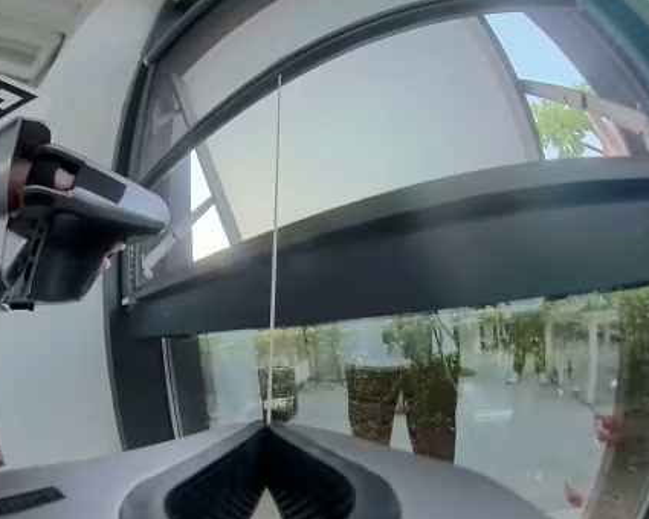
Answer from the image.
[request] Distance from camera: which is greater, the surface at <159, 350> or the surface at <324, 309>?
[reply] the surface at <159, 350>
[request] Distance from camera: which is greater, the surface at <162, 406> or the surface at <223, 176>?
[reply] the surface at <223, 176>
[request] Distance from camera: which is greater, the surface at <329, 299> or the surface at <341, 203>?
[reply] the surface at <341, 203>
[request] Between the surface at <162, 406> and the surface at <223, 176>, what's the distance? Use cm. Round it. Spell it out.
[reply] sixty-four centimetres
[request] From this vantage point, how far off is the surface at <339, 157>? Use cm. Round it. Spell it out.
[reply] fifty-five centimetres
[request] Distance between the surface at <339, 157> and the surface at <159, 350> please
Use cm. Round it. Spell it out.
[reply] sixty centimetres
